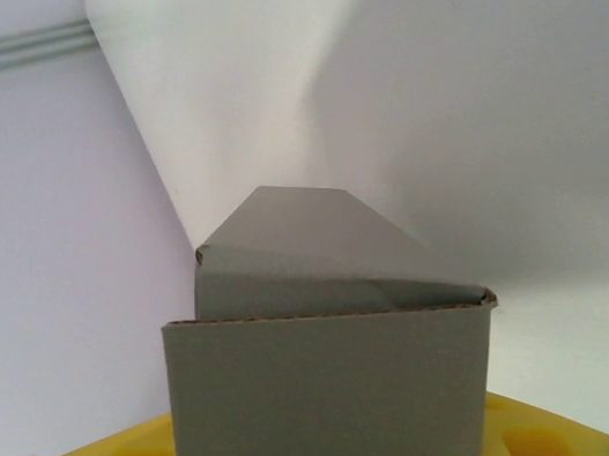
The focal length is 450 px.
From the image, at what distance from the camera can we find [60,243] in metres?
0.66

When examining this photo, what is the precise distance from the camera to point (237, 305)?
2.30 inches

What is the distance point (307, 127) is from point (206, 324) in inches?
7.54

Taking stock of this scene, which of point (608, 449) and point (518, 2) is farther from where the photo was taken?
point (518, 2)

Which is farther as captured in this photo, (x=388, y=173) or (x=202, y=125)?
(x=202, y=125)

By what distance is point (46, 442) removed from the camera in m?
0.64

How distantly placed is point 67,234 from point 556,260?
68.3 centimetres

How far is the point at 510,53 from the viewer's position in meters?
0.12

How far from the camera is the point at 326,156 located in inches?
9.07

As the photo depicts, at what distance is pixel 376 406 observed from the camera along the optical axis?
0.06m

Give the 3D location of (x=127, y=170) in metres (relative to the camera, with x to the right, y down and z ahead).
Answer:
(-0.273, -0.089, 0.706)

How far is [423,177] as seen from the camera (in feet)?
0.56

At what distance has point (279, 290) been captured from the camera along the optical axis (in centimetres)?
5.8

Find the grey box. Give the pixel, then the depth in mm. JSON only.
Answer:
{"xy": [326, 379], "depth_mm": 57}

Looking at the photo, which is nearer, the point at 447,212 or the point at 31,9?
the point at 447,212

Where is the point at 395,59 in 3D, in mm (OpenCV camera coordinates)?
(32, -59, 159)

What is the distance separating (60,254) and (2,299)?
9.4cm

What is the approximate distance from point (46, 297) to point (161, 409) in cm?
24.2
